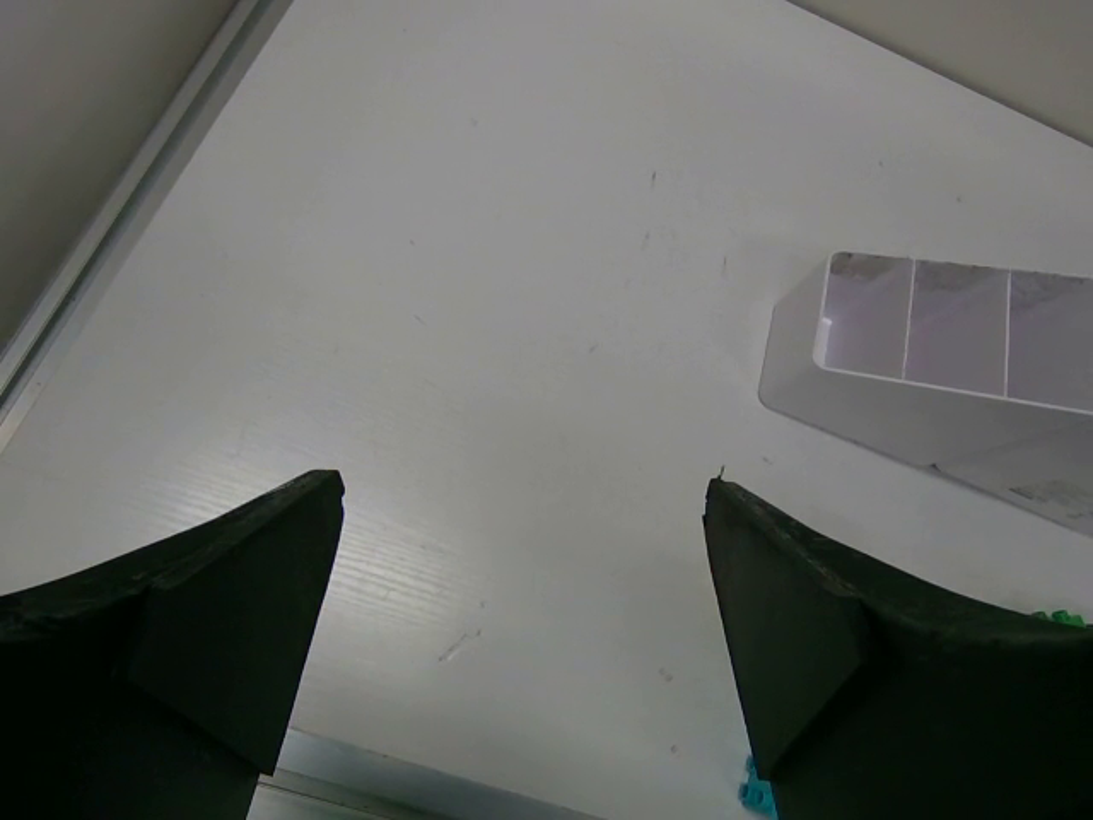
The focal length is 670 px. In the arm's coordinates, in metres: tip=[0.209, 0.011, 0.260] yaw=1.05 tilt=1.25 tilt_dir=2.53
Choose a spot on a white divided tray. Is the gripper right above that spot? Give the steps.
White divided tray: pixel (957, 368)
Where the gripper would land: (423, 596)
Gap right in the picture ≈ 0.320 m
Gap up in the picture ≈ 0.143 m
Picture right, in the arm's axes = (cos(yaw), sin(yaw)) = (cos(1.05), sin(1.05)) = (0.498, 0.867)
Picture up, in the arm's axes = (-sin(yaw), cos(yaw)) = (-0.867, 0.498)
Move = gap right * picture right + gap up * picture up = 0.320 * (0.498, 0.867) + 0.143 * (-0.867, 0.498) = (0.035, 0.349) m
New position = tip + move = (0.209, 0.011) + (0.035, 0.349) = (0.244, 0.360) m
Distance to move = sqrt(0.035^2 + 0.349^2) = 0.351 m
Lined up (within 0.02 m)? 0.351 >= 0.02, so no
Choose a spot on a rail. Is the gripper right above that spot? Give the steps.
Rail: pixel (120, 222)
Where the gripper would land: (423, 596)
Gap right in the picture ≈ -0.202 m
Gap up in the picture ≈ 0.217 m
Picture right, in the arm's axes = (cos(yaw), sin(yaw)) = (cos(1.05), sin(1.05)) = (0.498, 0.867)
Picture up, in the arm's axes = (-sin(yaw), cos(yaw)) = (-0.867, 0.498)
Move = gap right * picture right + gap up * picture up = -0.202 * (0.498, 0.867) + 0.217 * (-0.867, 0.498) = (-0.289, -0.067) m
New position = tip + move = (0.209, 0.011) + (-0.289, -0.067) = (-0.080, -0.056) m
Distance to move = sqrt((-0.289)^2 + (-0.067)^2) = 0.297 m
Lined up (within 0.02 m)? 0.297 >= 0.02, so no
